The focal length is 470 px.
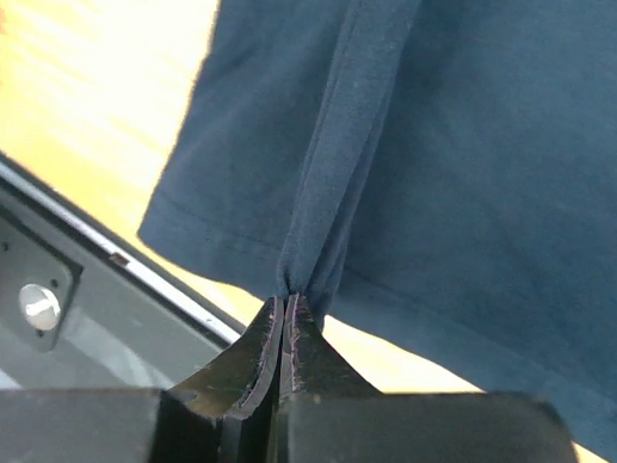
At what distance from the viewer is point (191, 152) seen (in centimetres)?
22.2

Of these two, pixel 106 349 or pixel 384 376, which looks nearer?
pixel 384 376

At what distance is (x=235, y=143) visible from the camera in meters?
0.211

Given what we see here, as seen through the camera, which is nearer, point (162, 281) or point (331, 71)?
point (331, 71)

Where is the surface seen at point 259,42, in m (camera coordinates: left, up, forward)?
(0.020, 0.079, 0.198)

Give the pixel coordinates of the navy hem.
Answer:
(300, 277)

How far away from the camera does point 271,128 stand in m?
0.205

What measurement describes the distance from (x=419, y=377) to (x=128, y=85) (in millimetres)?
197

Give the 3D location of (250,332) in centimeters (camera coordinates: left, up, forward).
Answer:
(1.4, -2.3, 10.9)

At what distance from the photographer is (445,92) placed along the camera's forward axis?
0.580 feet

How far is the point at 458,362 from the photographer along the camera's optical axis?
0.202 metres

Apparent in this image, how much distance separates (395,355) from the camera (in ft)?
0.707

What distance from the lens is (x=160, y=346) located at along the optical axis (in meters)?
0.268

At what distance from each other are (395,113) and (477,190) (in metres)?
0.043

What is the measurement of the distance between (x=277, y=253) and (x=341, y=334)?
4.9 centimetres

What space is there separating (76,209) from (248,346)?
21.0 cm

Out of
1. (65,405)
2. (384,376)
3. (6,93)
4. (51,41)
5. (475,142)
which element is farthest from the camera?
(6,93)

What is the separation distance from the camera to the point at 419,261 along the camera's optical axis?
0.198 m
